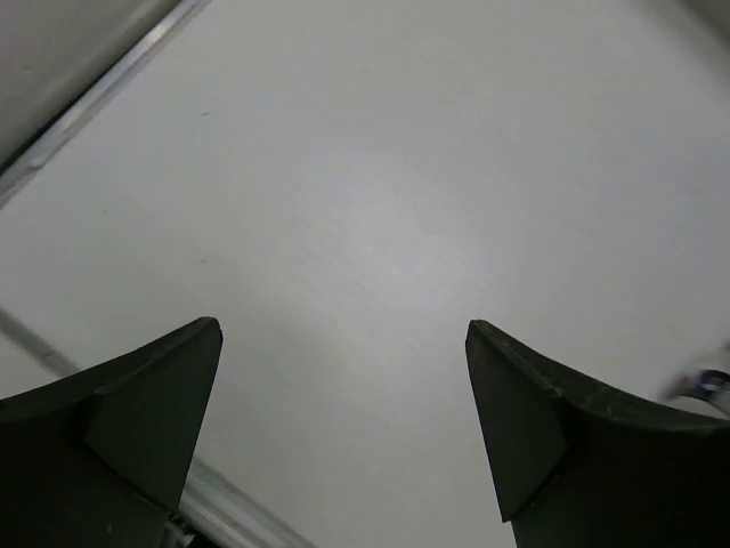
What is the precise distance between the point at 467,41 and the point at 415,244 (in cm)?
21.7

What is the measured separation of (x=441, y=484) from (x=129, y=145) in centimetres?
41.6

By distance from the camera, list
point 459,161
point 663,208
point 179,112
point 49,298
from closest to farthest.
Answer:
point 49,298, point 179,112, point 459,161, point 663,208

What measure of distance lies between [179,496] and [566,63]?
0.52m

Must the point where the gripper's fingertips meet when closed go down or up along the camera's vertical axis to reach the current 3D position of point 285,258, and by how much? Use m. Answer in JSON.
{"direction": "up", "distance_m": 0.035}

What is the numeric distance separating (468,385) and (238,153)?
0.30 metres

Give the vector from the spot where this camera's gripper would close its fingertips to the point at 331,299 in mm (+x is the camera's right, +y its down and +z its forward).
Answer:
(-17, 3, 261)

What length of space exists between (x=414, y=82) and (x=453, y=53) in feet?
0.18

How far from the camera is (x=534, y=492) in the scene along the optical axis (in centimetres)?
9.1

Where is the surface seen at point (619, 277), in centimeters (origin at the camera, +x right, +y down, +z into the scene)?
(27.2, 0.0, 45.9)

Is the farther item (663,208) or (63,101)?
(663,208)

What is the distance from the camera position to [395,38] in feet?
1.44

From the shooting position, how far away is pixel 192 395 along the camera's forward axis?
128mm

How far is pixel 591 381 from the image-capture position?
3.46 inches

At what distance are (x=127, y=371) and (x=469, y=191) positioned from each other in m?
0.39

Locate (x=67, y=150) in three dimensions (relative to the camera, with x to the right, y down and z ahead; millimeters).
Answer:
(-250, -111, 383)

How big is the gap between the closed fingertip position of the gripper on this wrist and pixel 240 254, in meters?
0.27

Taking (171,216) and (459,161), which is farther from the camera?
(459,161)

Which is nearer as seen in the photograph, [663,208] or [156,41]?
[156,41]

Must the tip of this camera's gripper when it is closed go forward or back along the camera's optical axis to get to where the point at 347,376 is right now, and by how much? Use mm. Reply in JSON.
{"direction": "forward", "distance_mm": 258}

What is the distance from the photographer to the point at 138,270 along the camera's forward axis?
1.265 feet

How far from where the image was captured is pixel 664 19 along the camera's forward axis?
491mm

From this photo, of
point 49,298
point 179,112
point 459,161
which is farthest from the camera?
point 459,161

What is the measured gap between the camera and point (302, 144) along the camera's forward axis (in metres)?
0.42

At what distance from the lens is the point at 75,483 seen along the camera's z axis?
7.7 cm

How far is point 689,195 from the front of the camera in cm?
48.0

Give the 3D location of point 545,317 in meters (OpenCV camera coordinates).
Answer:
(0.188, 0.039, 0.443)
